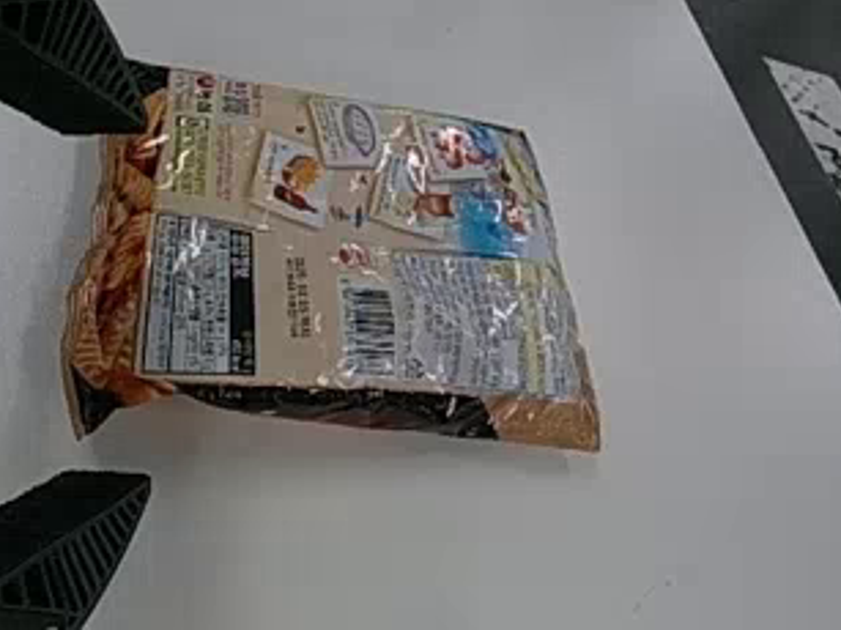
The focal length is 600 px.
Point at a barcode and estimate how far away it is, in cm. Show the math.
Position in the image: (368, 313)
Endpoints: (342, 329), (391, 327)
Apparent size = √((391 − 342)² + (329 − 327)²) = 49 px
Actual size ≈ 1.9 cm
Distance from the camera = focal length × actual size ÷ apparent size = 600 × 1.9 ÷ 49 = 23.3 cm
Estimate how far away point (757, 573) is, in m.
0.269
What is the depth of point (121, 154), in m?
0.230
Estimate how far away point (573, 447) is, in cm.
24.9
